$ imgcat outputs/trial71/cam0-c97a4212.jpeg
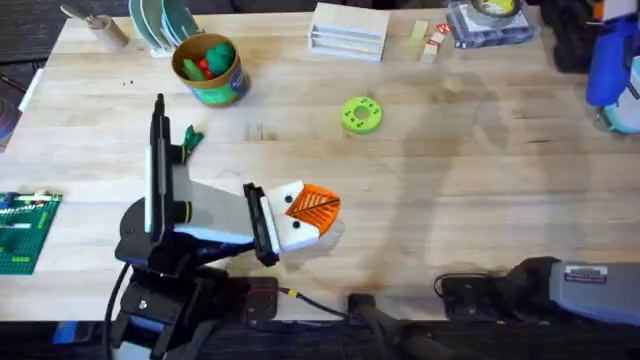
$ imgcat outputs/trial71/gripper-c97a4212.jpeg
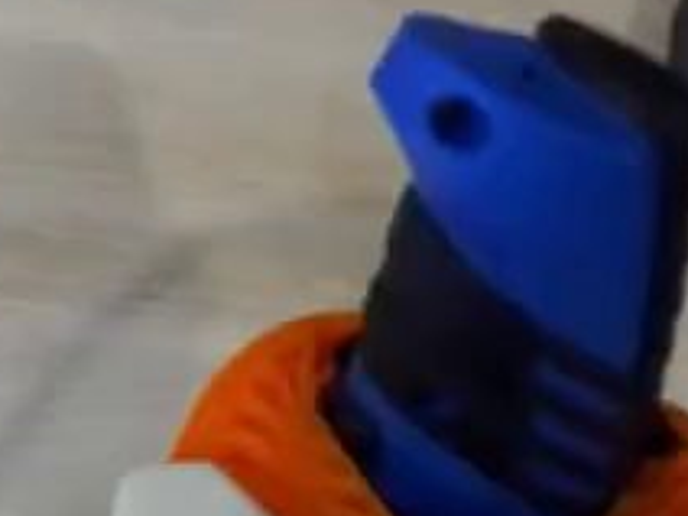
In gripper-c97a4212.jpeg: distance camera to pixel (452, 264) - 5.2 inches
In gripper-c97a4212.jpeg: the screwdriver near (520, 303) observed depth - 5.2 inches
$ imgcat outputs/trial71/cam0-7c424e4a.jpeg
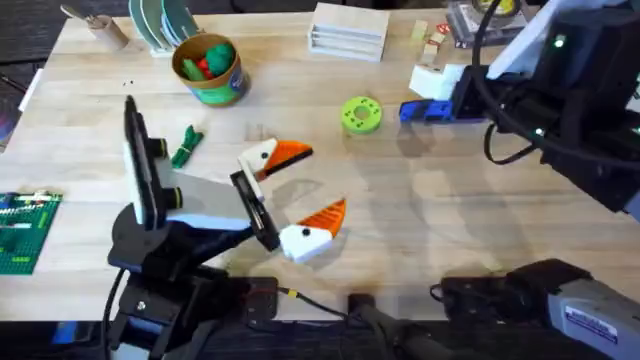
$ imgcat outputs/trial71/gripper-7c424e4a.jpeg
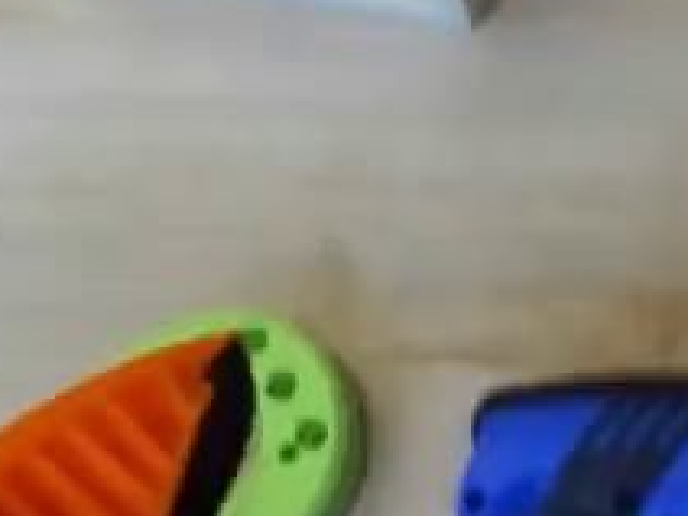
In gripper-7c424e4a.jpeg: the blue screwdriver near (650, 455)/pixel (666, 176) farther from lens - Pixel (666, 176)
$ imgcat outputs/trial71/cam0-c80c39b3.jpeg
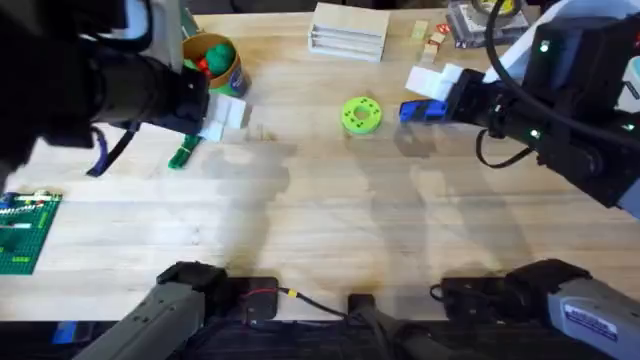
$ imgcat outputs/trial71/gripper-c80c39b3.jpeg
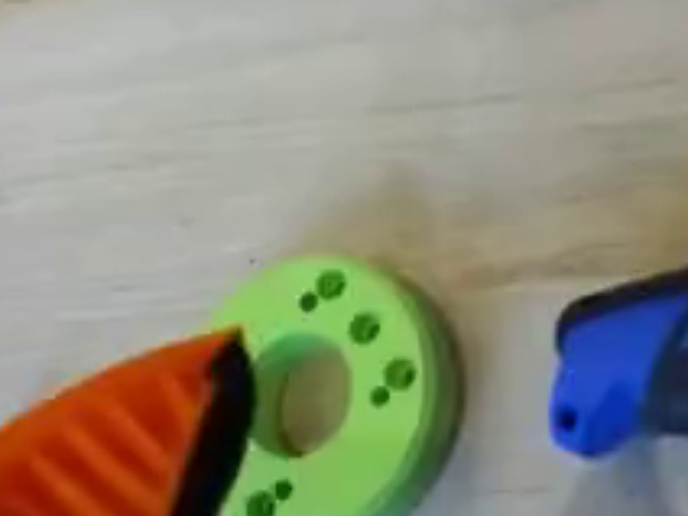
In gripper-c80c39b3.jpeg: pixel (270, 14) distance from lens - 16.9 inches
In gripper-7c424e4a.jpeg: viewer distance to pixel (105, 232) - 16.9 inches
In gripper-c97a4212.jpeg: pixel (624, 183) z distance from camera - 5.0 inches
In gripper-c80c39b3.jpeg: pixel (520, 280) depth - 13.7 inches
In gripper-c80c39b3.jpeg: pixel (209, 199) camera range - 16.5 inches
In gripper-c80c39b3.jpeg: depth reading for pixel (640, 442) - 12.4 inches
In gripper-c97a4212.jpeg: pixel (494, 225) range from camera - 5.1 inches
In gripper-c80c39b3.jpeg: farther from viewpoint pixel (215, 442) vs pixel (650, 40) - Pixel (650, 40)
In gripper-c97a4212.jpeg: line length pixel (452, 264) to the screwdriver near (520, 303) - 0.3 inches
